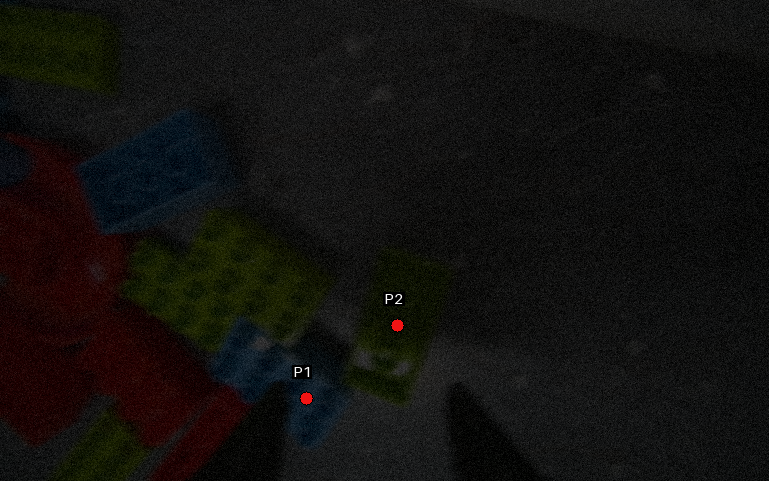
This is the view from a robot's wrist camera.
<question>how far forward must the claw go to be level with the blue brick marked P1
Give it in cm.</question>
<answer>2.1cm.</answer>
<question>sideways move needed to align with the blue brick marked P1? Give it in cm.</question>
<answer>2.8cm to the left.</answer>
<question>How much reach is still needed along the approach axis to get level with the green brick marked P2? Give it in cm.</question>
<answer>3.2cm.</answer>
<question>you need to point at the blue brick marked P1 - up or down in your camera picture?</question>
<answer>Down.</answer>
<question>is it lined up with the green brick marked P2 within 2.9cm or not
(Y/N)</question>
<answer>Y.</answer>
